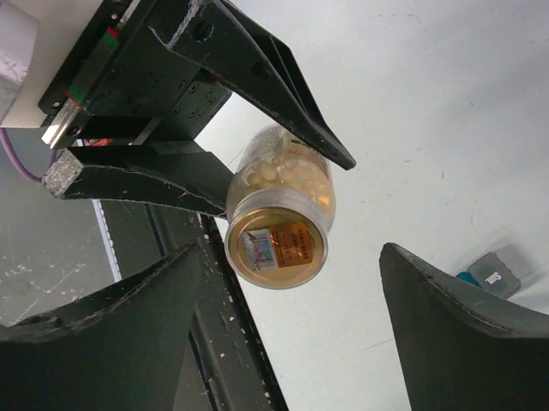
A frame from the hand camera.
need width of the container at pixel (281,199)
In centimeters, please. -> 4.8 cm.
